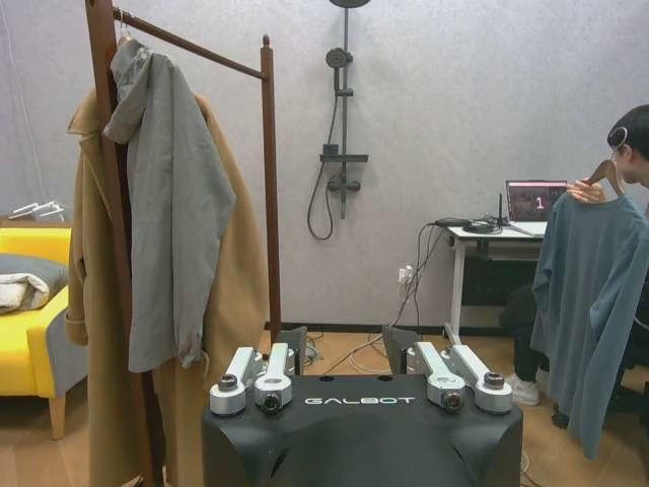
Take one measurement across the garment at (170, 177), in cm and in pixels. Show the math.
Real size ≈ 55.0 cm
Edge pixels: (158, 54), (190, 364)
Apparent size = √((190 - 158)² + (364 - 54)²) = 312 px
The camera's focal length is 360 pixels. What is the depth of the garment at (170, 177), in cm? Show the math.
Distance from the camera = focal length · real size / apparent size = 360 · 55.0 / 312 = 63.5 cm
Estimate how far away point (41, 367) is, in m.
1.199
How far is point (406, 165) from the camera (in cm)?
191.5
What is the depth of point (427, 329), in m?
2.087
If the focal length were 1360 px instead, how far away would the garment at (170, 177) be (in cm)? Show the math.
Distance from the camera = focal length · real size / apparent size = 1360 · 55.0 / 312 = 239.7 cm
